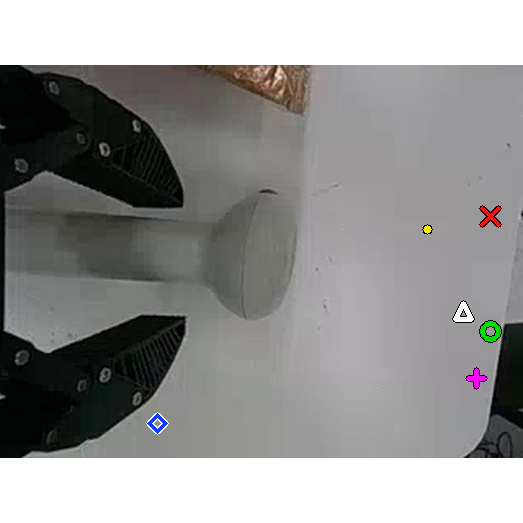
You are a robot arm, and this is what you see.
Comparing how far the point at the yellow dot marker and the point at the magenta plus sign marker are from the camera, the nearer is the point at the yellow dot marker.
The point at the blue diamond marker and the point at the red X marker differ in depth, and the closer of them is the point at the blue diamond marker.
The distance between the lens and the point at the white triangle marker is 0.31 m.
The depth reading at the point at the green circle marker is 0.33 m.
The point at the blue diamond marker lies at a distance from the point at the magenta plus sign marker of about 0.30 m.
